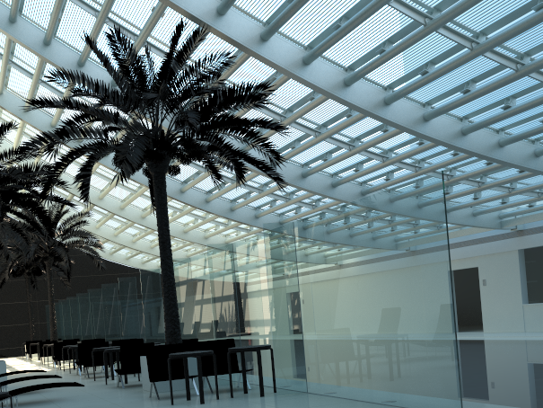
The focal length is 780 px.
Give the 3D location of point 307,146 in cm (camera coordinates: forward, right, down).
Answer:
(1999, 88, -138)

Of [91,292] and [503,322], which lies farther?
[91,292]

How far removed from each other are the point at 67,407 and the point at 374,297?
5690 mm

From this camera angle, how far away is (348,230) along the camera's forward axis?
10.5 meters

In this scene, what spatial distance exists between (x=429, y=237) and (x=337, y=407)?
2591 mm

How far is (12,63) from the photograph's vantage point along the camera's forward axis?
2294 centimetres

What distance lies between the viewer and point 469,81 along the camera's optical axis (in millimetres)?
15638

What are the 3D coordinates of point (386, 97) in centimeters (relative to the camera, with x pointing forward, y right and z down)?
(1644, 231, -211)

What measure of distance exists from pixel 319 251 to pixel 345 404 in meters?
2.36

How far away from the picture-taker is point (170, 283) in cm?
1470

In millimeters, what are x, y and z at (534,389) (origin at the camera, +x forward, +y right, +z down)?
(10496, 3551, 2500)

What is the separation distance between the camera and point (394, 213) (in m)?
9.49

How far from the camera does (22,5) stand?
19.8 m

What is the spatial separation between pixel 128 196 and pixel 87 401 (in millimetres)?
19200

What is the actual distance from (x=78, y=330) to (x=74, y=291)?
1138 cm

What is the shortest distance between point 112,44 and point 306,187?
842 cm

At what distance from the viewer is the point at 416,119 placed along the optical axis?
1673 centimetres

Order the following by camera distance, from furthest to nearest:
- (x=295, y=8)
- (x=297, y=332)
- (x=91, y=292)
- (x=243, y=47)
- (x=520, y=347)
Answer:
(x=91, y=292) → (x=520, y=347) → (x=243, y=47) → (x=295, y=8) → (x=297, y=332)

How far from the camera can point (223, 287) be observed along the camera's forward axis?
574 inches

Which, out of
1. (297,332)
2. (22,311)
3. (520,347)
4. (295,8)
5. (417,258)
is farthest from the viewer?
(22,311)

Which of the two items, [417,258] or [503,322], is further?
[503,322]

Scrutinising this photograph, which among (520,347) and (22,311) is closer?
(520,347)

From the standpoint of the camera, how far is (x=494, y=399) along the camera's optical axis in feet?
32.2
